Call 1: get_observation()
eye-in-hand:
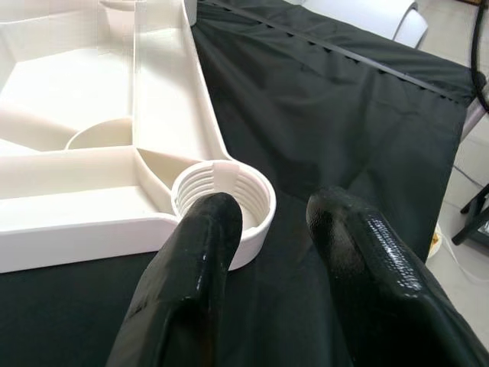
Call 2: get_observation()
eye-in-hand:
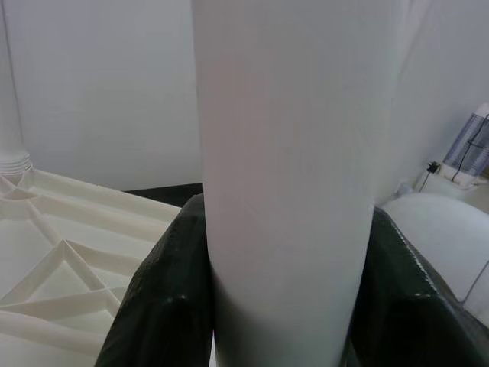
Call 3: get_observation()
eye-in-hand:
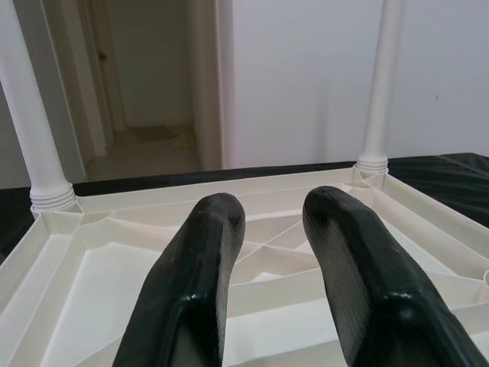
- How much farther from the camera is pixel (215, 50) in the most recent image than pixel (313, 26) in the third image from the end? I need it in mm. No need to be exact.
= 367
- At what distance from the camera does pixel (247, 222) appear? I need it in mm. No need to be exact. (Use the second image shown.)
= 56
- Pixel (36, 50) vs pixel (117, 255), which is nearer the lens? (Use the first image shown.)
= pixel (117, 255)
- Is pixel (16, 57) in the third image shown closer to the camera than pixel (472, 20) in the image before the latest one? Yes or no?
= yes
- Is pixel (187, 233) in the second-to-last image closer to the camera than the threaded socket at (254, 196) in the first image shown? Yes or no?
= yes
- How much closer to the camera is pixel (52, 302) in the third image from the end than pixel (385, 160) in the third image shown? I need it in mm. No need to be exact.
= 339
